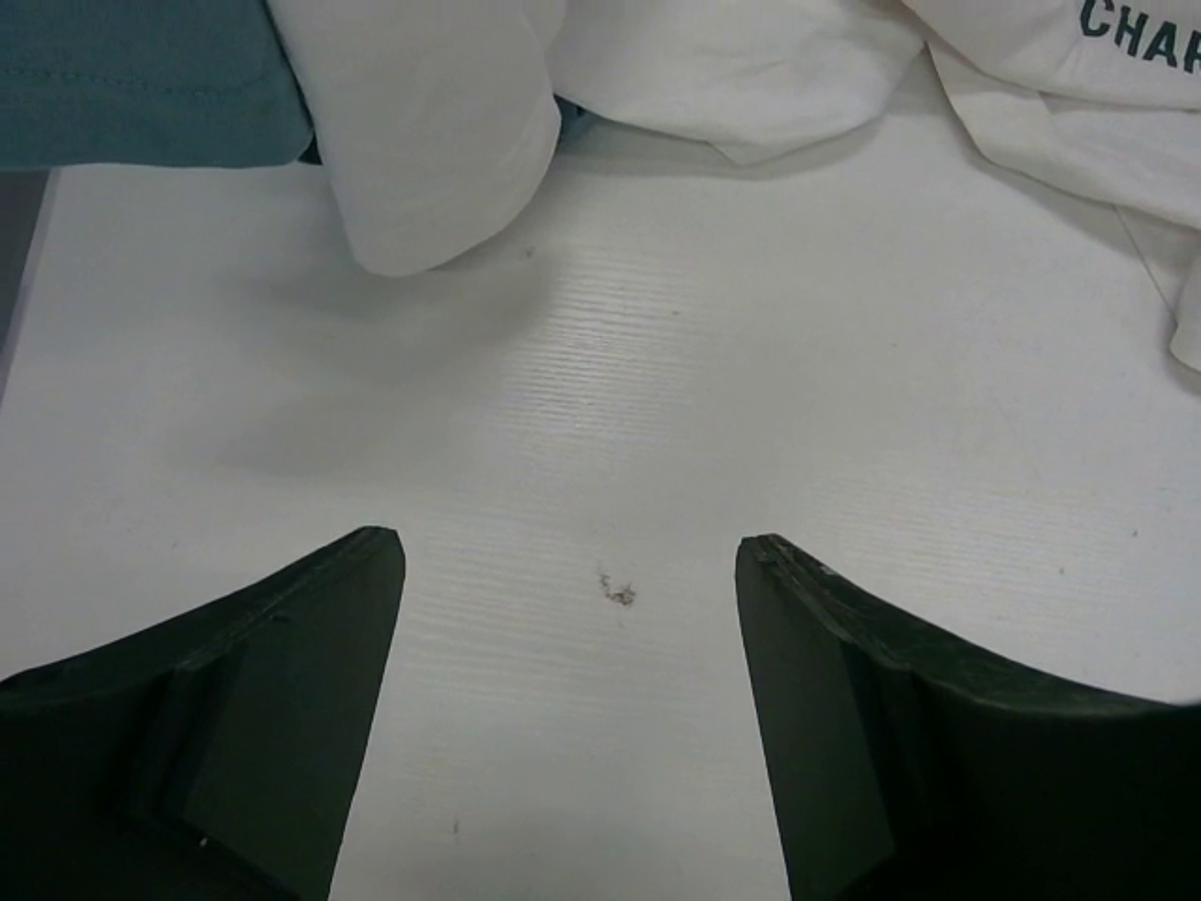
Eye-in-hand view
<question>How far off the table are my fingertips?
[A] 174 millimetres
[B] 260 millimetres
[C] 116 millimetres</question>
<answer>[A] 174 millimetres</answer>
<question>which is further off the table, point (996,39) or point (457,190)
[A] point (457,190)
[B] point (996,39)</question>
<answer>[A] point (457,190)</answer>
